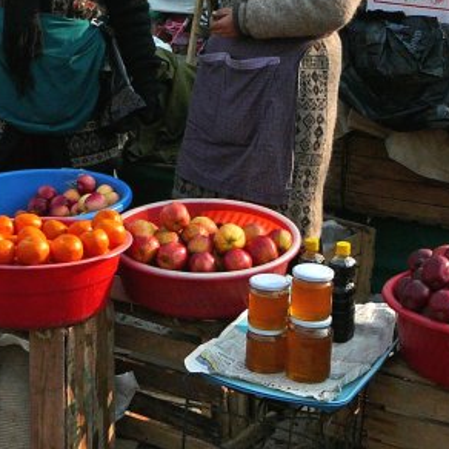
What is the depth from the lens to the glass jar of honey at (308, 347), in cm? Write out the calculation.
Edge pixels: (308, 321), (308, 384)
Actual size across the line of sight ≈ 15.8 cm
Size in pixels = 384 - 321 = 63 px
Focal length ≈ 1020 px
Depth = focal length · actual size / size in pixels = 1020 · 15.8 / 63 = 255.8 cm
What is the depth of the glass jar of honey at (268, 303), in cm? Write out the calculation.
Edge pixels: (269, 273), (270, 332)
Actual size across the line of sight ≈ 15.4 cm
Size in pixels = √((270 - 269)² + (332 - 273)²) = 59 px
Depth = focal length · actual size / size in pixels = 1020 · 15.4 / 59 = 266.2 cm
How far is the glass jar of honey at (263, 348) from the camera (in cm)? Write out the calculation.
Edge pixels: (266, 331), (266, 375)
Actual size across the line of sight ≈ 11.3 cm
Size in pixels = 375 - 331 = 44 px
Depth = focal length · actual size / size in pixels = 1020 · 11.3 / 44 = 262.0 cm
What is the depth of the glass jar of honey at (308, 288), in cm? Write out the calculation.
Edge pixels: (311, 262), (311, 322)
Actual size across the line of sight ≈ 15.1 cm
Size in pixels = 322 - 262 = 60 px
Depth = focal length · actual size / size in pixels = 1020 · 15.1 / 60 = 256.7 cm
